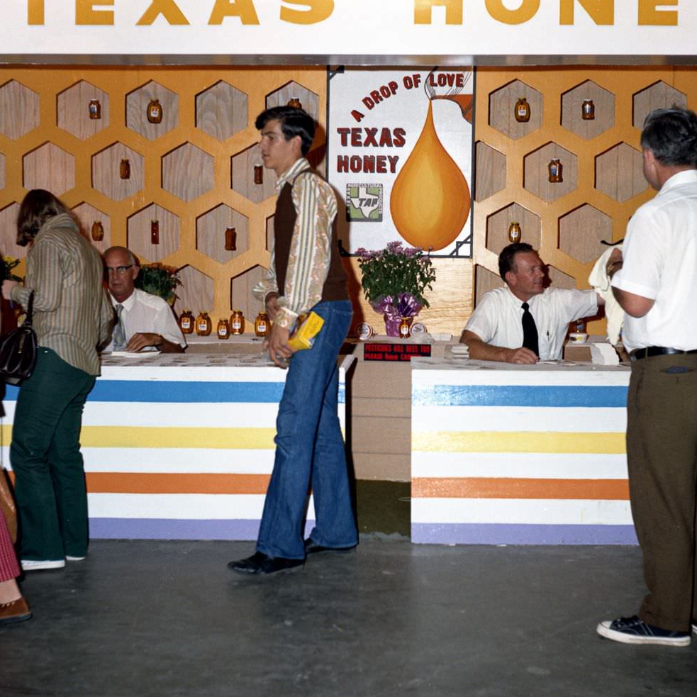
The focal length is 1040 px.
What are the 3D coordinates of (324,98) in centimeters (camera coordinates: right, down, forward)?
(-15, -154, 643)

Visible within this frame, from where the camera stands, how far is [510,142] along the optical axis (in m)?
6.41

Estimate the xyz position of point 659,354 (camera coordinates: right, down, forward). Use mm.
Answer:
(815, 17, 2715)

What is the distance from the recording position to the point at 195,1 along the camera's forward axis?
374 cm

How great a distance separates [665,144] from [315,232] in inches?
44.2

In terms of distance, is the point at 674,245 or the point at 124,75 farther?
the point at 124,75

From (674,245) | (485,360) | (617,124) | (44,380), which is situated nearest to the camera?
(674,245)

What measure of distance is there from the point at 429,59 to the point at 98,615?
2.24m

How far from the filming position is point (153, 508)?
381 centimetres

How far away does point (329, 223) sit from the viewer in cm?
337

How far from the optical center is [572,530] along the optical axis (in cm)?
375

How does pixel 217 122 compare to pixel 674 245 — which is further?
pixel 217 122

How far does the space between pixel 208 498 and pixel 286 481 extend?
0.52 metres

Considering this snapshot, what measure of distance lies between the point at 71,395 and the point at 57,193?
3.47m

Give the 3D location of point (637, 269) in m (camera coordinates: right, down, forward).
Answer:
(0.75, -0.20, 2.67)

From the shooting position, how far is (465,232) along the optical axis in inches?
254

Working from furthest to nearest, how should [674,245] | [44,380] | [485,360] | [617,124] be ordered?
[617,124] → [485,360] → [44,380] → [674,245]

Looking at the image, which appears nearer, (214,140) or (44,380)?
(44,380)

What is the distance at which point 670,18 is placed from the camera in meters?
3.65

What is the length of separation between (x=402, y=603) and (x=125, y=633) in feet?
2.67

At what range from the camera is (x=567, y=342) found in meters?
5.34

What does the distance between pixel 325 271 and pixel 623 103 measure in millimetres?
3747

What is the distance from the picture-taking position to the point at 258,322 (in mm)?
6175
